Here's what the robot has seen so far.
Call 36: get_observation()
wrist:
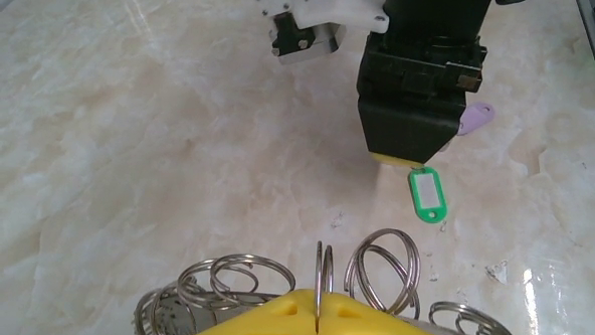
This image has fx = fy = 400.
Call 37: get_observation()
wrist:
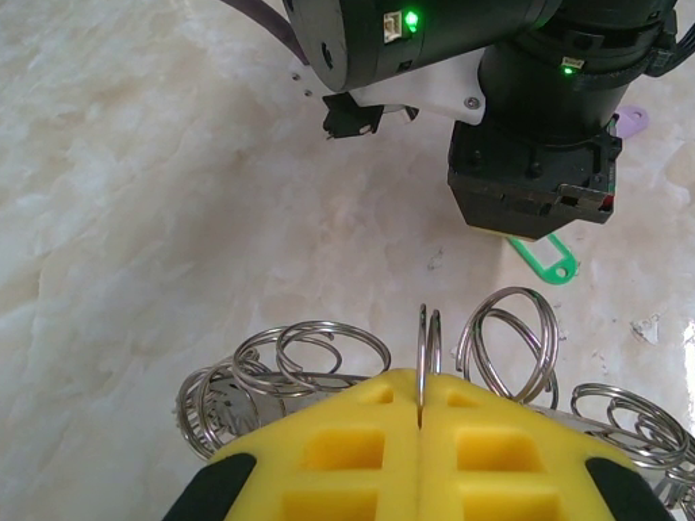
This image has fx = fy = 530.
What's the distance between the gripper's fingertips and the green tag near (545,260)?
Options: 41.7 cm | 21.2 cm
21.2 cm
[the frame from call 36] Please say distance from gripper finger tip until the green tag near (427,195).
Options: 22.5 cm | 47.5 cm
22.5 cm
